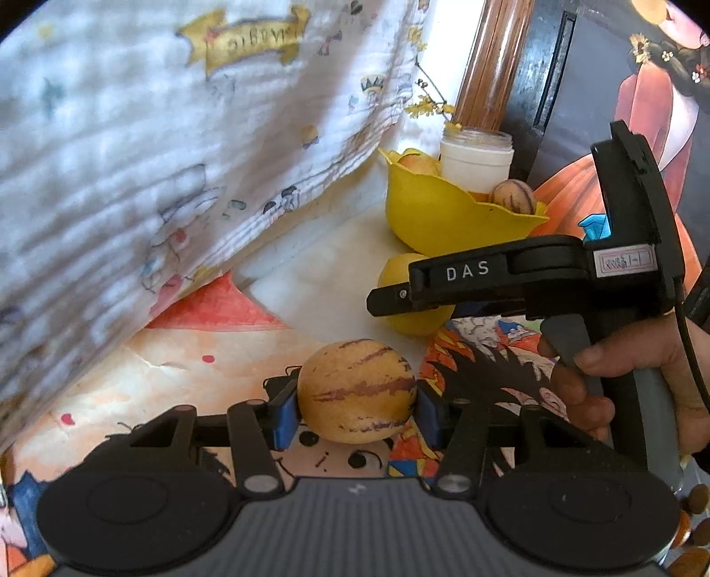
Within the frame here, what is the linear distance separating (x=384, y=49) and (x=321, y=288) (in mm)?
215

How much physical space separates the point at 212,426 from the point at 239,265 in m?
0.165

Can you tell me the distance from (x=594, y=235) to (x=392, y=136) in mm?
552

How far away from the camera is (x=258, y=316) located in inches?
8.73

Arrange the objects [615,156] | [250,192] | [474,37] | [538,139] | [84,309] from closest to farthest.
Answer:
[84,309]
[615,156]
[250,192]
[474,37]
[538,139]

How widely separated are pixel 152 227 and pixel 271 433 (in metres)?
0.083

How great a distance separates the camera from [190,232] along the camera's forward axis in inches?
5.00

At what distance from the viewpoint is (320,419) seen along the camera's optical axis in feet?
0.391

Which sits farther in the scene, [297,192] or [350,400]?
[297,192]

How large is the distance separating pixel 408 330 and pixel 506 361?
0.099 meters

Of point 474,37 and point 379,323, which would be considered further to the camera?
point 474,37

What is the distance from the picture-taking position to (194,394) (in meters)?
0.158

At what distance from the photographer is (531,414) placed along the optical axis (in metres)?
0.085

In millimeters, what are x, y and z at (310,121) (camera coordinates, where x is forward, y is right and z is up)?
(196, -32, 126)

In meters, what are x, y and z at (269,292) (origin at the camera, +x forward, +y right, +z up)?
(0.248, -0.068, 0.012)

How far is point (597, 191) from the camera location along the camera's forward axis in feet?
1.835

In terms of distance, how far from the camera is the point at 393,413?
0.118m

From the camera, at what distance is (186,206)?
0.112 meters

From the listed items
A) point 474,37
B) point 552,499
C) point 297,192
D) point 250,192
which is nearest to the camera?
point 552,499

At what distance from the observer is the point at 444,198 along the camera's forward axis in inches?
11.47

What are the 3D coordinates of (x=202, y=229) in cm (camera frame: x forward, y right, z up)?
(13.8, -7.2, 3.7)

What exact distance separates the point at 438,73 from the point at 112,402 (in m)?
0.553

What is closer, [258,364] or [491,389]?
[258,364]
